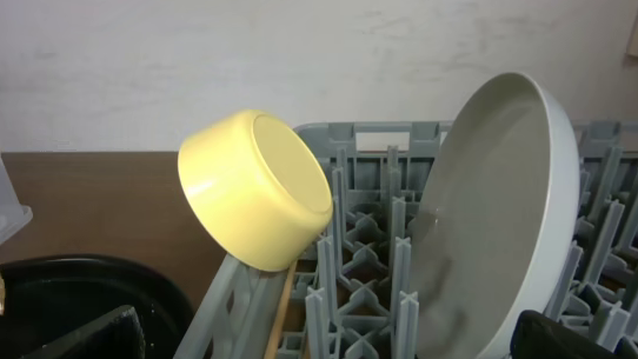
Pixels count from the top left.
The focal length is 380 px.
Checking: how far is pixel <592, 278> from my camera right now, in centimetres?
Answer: Maybe 32.0 centimetres.
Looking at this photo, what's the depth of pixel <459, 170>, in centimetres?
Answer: 29.5 centimetres or so.
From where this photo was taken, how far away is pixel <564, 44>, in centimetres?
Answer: It's about 51.8 centimetres away.
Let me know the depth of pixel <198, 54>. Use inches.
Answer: Roughly 23.2 inches.
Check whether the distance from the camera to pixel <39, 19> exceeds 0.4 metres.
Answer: yes
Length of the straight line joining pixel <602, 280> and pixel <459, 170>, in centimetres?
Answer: Best guess: 17.4 centimetres.
